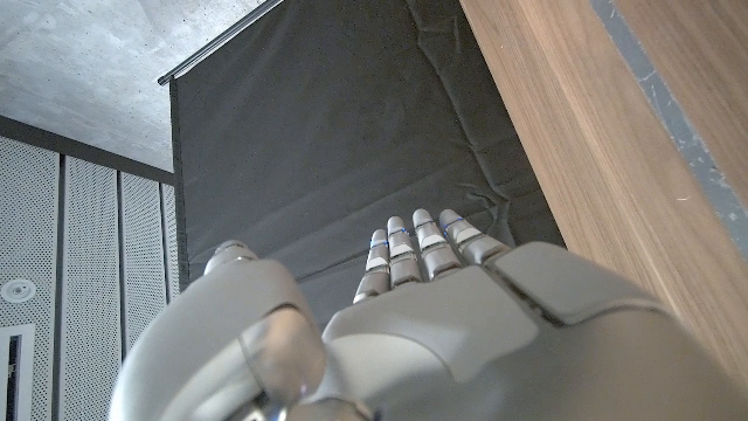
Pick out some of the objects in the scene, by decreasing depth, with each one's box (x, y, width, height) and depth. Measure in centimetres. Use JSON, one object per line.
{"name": "black fabric screen", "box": [172, 0, 390, 324], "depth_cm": 64.7}
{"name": "wooden panel", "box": [462, 0, 286, 385], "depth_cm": 28.6}

